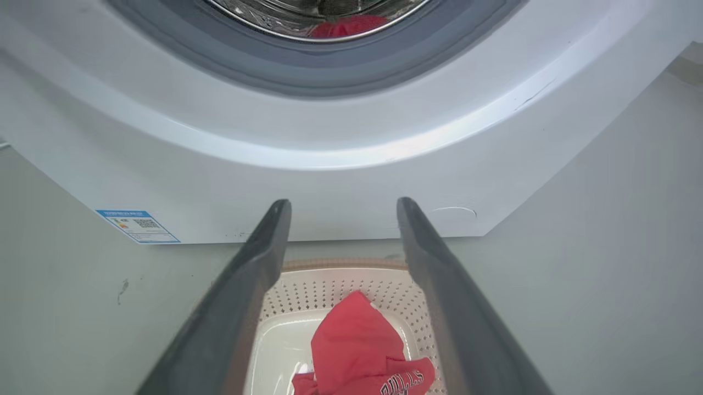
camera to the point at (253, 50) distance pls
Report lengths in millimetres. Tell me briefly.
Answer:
It's roughly 227 mm from the lens.
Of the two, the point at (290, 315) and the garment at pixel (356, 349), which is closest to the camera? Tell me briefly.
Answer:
The garment at pixel (356, 349) sits closer.
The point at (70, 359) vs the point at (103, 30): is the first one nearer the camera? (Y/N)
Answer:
N
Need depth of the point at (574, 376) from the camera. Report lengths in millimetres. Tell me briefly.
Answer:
I'd say 393 mm.
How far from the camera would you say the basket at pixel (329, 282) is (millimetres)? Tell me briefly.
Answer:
About 351 mm from the camera.
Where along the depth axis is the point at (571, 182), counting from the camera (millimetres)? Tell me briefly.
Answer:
Maybe 624 mm.
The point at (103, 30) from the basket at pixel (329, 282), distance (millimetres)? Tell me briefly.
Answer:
approx 327 mm
